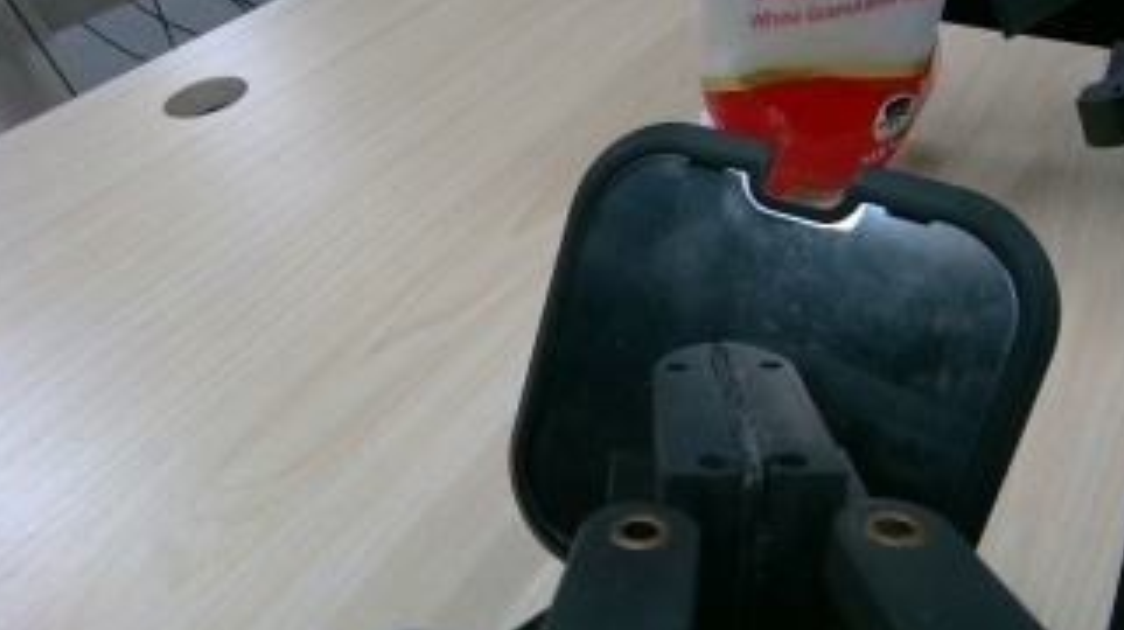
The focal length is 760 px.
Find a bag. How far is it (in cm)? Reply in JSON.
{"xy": [828, 22], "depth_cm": 27.3}
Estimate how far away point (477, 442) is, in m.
0.26
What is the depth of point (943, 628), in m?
0.06
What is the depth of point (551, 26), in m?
0.47
